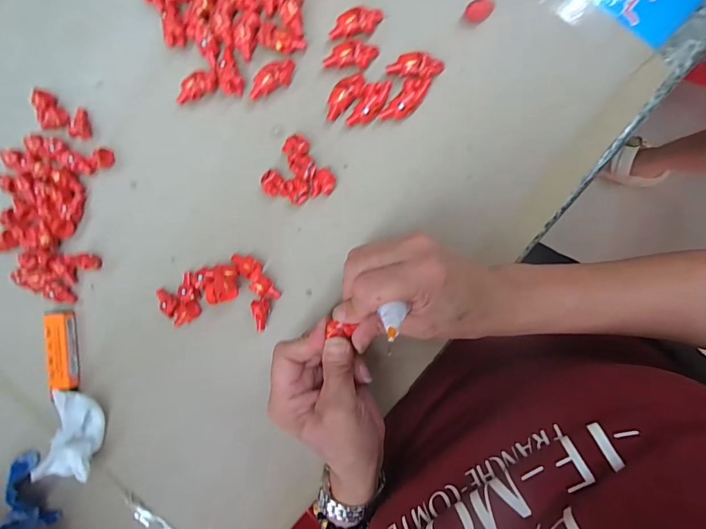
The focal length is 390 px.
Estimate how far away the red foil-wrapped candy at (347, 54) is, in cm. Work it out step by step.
Opposite edges: (329, 53), (378, 55)
Actual span ~ 3.7 cm
Span in pixels = sqrt((378 - 329)**2 + (55 - 53)**2) = 49 px
Depth = focal length * actual span / span in pixels = 390 * 3.7 / 49 = 29.4 cm
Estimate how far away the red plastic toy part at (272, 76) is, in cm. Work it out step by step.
Opposite edges: (251, 88), (295, 66)
Actual span ~ 3.9 cm
Span in pixels = sqrt((295 - 251)**2 + (88 - 66)**2) = 49 px
Depth = focal length * actual span / span in pixels = 390 * 3.9 / 49 = 31.0 cm
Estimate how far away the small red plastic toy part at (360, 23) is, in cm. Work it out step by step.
Opposite edges: (334, 25), (383, 17)
Actual span ~ 3.8 cm
Span in pixels = sqrt((383 - 334)**2 + (25 - 17)**2) = 50 px
Depth = focal length * actual span / span in pixels = 390 * 3.8 / 50 = 29.6 cm
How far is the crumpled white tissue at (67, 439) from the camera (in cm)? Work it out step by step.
Opposite edges: (83, 393), (61, 477)
Actual span ~ 7.5 cm
Span in pixels = sqrt((83 - 61)**2 + (477 - 393)**2) = 87 px
Depth = focal length * actual span / span in pixels = 390 * 7.5 / 87 = 33.6 cm
